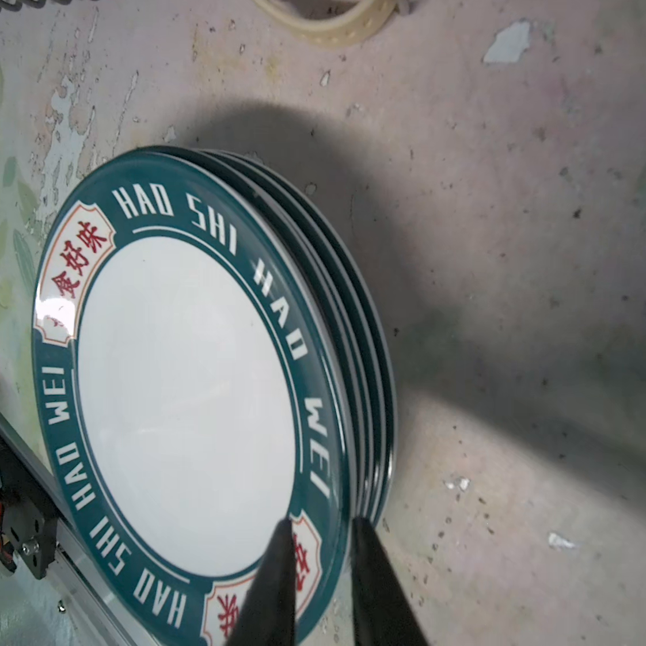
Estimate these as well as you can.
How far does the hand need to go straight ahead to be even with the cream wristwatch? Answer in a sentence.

The remaining forward travel before the fingers are even with the cream wristwatch is 85 mm.

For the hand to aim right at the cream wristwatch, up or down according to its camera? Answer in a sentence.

In this camera frame, the fingers aim at the cream wristwatch once they move up.

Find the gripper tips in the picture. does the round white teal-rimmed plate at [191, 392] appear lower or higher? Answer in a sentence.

In the picture, the round white teal-rimmed plate at [191, 392] appears higher than the gripper tips.

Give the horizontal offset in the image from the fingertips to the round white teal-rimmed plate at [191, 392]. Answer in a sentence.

Centering the tool tip on the round white teal-rimmed plate at [191, 392] calls for a sideways translation of 54 mm left.

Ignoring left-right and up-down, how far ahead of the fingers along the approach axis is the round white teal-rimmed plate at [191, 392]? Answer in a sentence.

Moving straight along its axis, the tool tip reaches the level of the round white teal-rimmed plate at [191, 392] after 74 mm.

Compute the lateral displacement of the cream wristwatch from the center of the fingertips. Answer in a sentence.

The horizontal offset in the image from the tool tip to the cream wristwatch is 9 mm right.

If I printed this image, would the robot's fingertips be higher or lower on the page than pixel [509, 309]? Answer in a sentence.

In the image, the robot's fingertips appear lower than pixel [509, 309].

